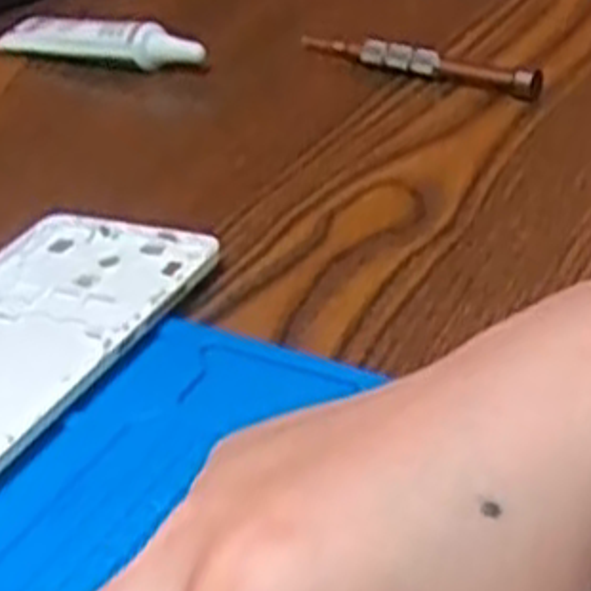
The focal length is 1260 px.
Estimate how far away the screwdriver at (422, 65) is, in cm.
48.8
